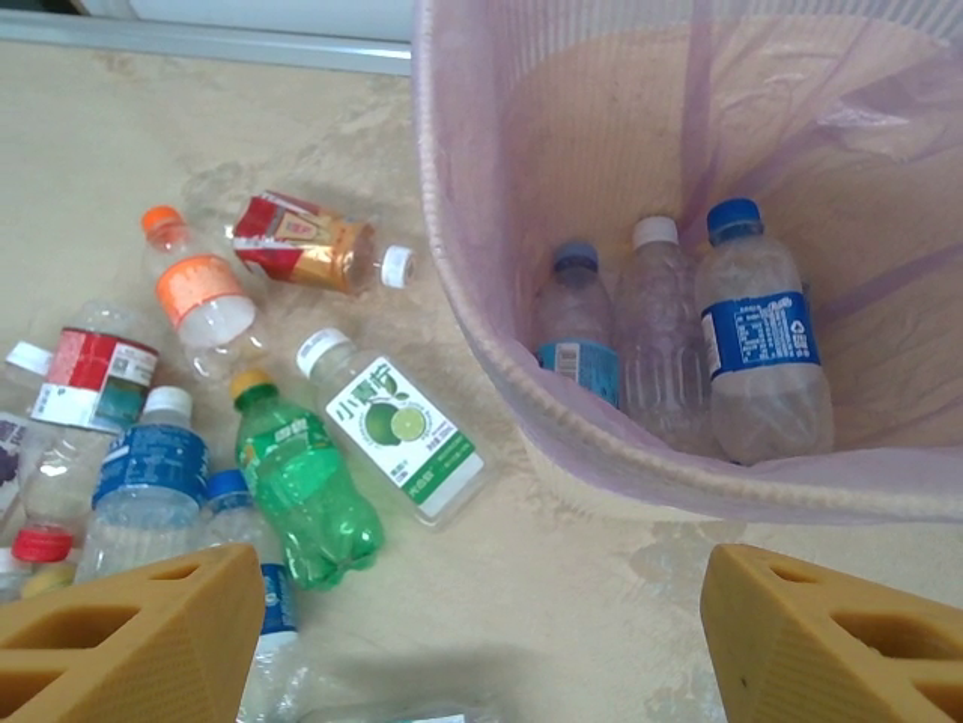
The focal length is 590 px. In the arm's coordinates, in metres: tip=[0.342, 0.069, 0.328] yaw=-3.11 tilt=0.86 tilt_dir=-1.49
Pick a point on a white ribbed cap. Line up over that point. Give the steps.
White ribbed cap: pixel (656, 226)
Spot straight below the gripper: (512, 593)
Error right in the picture ≈ 0.105 m
Error up in the picture ≈ 0.236 m
Picture right, in the arm's axes = (cos(yaw), sin(yaw)) = (cos(-3.11), sin(-3.11)) = (-1.000, -0.032)
Picture up, in the arm's axes = (-sin(yaw), cos(yaw)) = (0.032, -1.000)
Move = error right × picture right + error up × picture up = 0.105 × (-1.000, -0.032) + 0.236 × (0.032, -1.000) = (-0.097, -0.239) m
New position = tip + move = (0.342, 0.069) + (-0.097, -0.239) = (0.245, -0.170) m
Distance to move = √((-0.097)² + (-0.239)²) = 0.258 m
Lined up already (within 0.02 m)? 0.258 ≥ 0.02, so no
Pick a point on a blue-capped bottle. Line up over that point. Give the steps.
Blue-capped bottle: pixel (574, 330)
Spot straight below the gripper: (512, 593)
Error right in the picture ≈ 0.042 m
Error up in the picture ≈ 0.154 m
Picture right, in the arm's axes = (cos(yaw), sin(yaw)) = (cos(-3.11), sin(-3.11)) = (-1.000, -0.032)
Picture up, in the arm's axes = (-sin(yaw), cos(yaw)) = (0.032, -1.000)
Move = error right × picture right + error up × picture up = 0.042 × (-1.000, -0.032) + 0.154 × (0.032, -1.000) = (-0.037, -0.155) m
New position = tip + move = (0.342, 0.069) + (-0.037, -0.155) = (0.305, -0.086) m
Distance to move = √((-0.037)² + (-0.155)²) = 0.159 m
Lined up already (within 0.02 m)? 0.159 ≥ 0.02, so no
